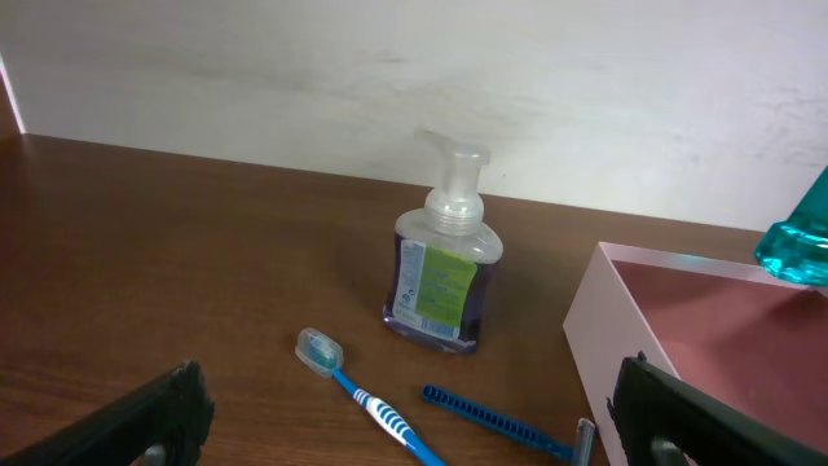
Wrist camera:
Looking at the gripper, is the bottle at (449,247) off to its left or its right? right
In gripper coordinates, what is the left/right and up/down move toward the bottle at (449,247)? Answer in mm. 24 mm right and 64 mm down
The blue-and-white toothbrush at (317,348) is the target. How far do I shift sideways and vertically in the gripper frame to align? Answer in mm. 70 mm left and 134 mm down
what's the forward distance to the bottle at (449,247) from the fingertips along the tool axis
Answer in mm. 186 mm
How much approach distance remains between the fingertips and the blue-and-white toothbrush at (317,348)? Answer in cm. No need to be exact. 16 cm
